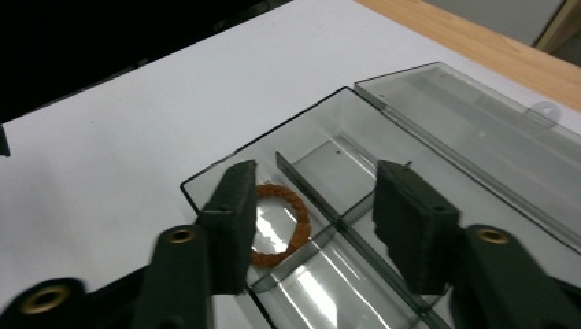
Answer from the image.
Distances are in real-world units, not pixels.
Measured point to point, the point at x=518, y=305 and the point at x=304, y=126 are 15.7 cm apart.
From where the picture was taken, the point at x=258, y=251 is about 17.5 cm away.
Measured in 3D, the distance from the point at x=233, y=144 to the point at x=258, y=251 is 9.1 cm.
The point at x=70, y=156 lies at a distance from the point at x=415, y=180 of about 25.7 cm.
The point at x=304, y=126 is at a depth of 19.5 cm.
